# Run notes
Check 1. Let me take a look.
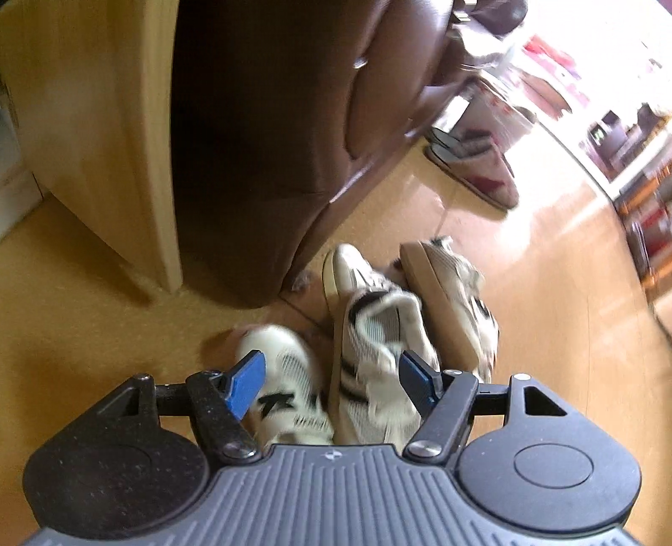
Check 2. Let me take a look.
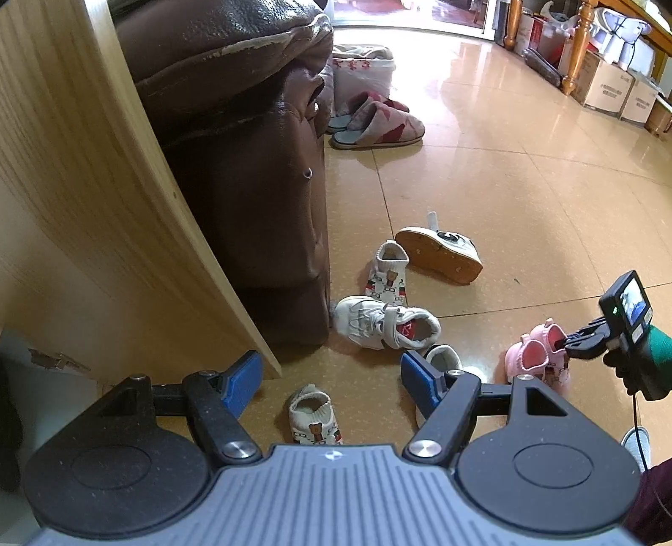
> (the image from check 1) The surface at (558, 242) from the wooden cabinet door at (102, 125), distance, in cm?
96.2
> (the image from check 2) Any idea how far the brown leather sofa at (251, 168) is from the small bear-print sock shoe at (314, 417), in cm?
34.0
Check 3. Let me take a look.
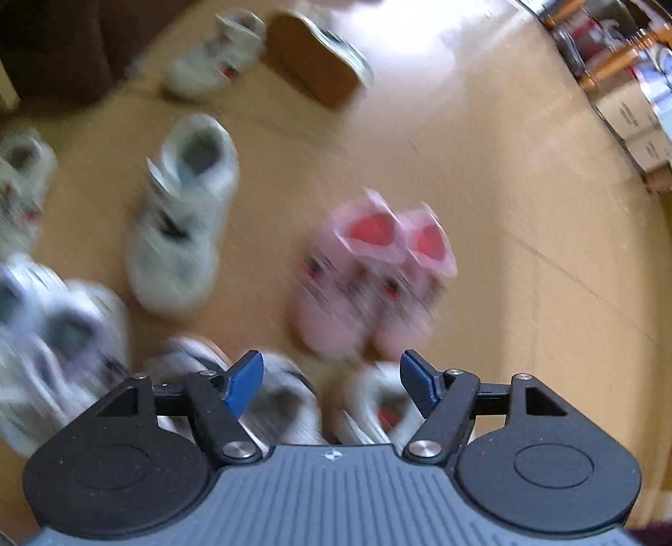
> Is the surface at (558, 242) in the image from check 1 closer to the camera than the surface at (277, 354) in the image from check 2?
Nope
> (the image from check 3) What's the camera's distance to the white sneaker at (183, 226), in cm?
20.5
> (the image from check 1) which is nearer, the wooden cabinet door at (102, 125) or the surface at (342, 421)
wooden cabinet door at (102, 125)
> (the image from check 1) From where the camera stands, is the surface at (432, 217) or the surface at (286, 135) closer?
surface at (286, 135)
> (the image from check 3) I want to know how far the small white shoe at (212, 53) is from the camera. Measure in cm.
25.6
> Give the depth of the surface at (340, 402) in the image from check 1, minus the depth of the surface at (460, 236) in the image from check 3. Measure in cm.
-13.4
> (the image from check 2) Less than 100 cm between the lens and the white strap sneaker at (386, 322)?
Yep
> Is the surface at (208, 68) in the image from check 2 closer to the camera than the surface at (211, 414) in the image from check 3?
Nope
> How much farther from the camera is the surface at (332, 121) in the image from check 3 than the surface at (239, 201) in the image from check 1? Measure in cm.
11.3
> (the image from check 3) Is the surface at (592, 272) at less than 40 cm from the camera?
Nope
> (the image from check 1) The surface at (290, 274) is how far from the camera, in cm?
32.1
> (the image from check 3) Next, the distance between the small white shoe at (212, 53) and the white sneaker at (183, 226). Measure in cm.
20.7
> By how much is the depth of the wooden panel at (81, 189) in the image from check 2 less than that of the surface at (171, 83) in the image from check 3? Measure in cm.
15.6
